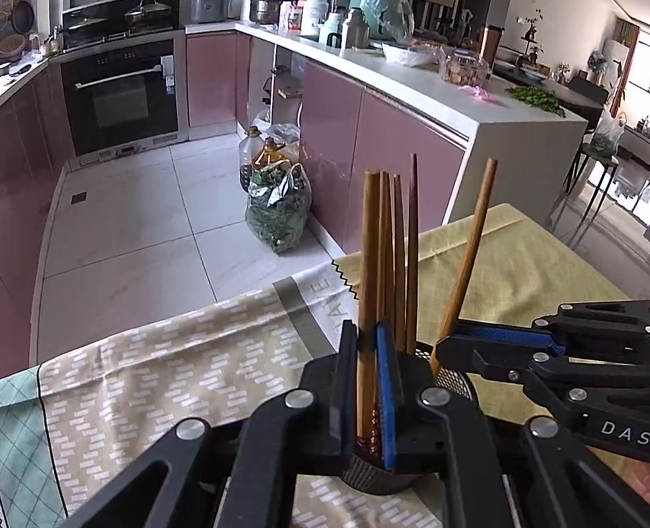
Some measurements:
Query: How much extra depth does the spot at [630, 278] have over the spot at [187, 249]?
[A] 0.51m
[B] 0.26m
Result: A
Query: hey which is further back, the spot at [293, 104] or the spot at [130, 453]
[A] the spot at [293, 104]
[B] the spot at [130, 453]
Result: A
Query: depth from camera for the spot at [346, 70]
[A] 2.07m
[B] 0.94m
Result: B
